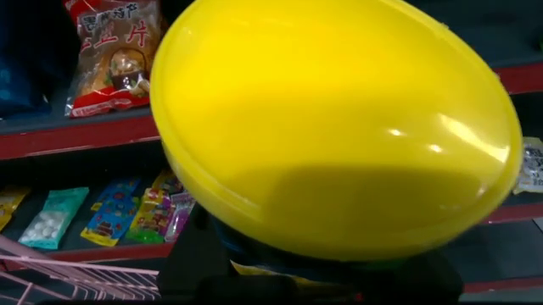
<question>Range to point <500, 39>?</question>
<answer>It's 17.6 in away.</answer>
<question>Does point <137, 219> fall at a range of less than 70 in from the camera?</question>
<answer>yes</answer>
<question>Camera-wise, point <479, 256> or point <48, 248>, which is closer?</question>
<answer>Point <48, 248> is closest.</answer>
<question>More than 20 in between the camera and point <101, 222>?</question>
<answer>yes</answer>
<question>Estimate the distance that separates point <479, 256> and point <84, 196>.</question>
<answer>Close to 53.9 in.</answer>
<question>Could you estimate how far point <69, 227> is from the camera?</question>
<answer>It's 31.3 in away.</answer>
